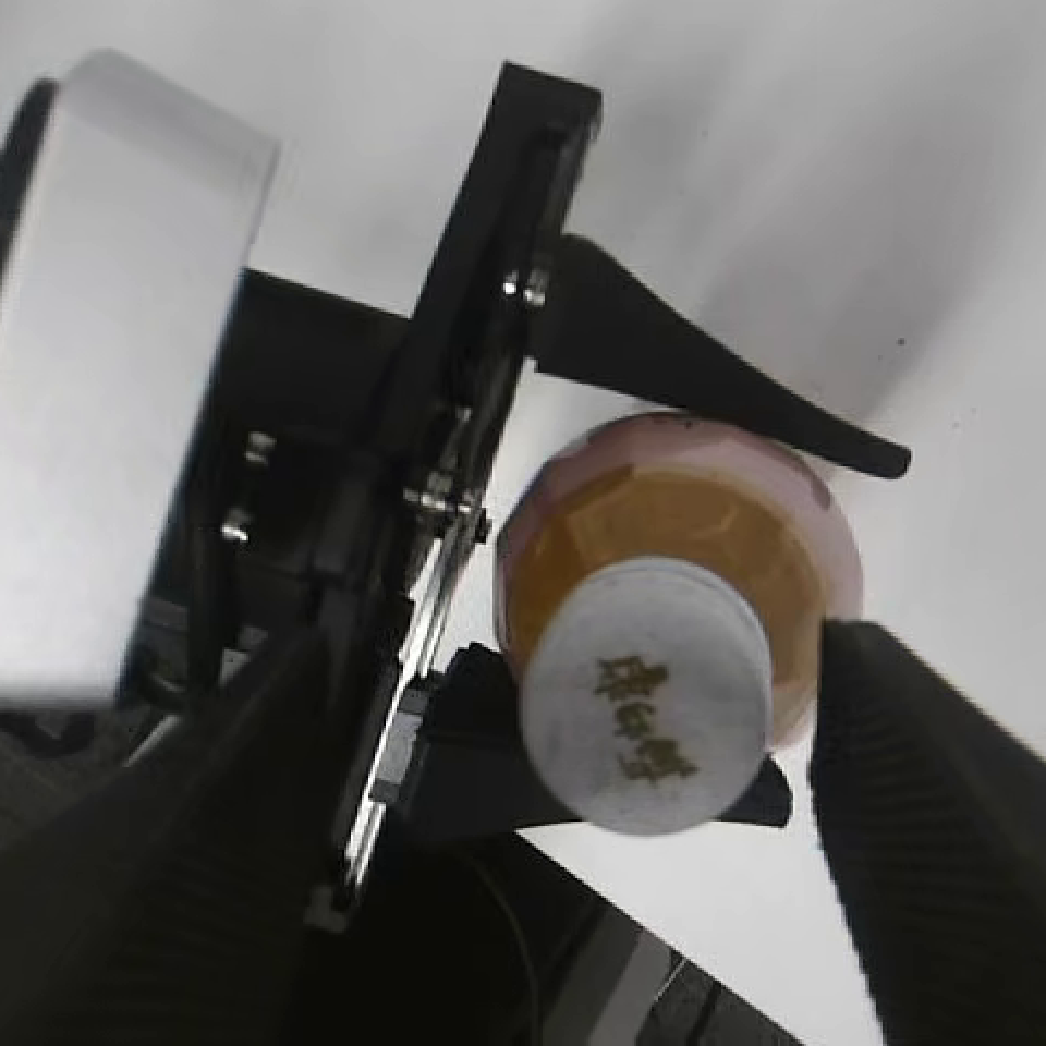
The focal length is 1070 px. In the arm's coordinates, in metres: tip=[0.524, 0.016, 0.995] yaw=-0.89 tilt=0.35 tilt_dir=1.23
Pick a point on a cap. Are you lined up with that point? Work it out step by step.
Cap: pixel (641, 694)
Going straight down, the gripper lands at: (581, 697)
Gap right in the picture ≈ 0.007 m
Gap up in the picture ≈ 0.001 m
Picture right, in the arm's axes = (cos(yaw), sin(yaw)) = (cos(-0.89), sin(-0.89)) = (0.629, -0.777)
Picture up, in the arm's axes = (-sin(yaw), cos(yaw)) = (0.777, 0.629)
Move = gap right × picture right + gap up × picture up = 0.007 × (0.629, -0.777) + 0.001 × (0.777, 0.629) = (0.005, -0.005) m
New position = tip + move = (0.524, 0.016) + (0.005, -0.005) = (0.529, 0.011) m
Length of the move = √(0.005² + (-0.005)²) = 0.007 m
Lined up (within 0.02 m)? 0.007 < 0.02, so yes
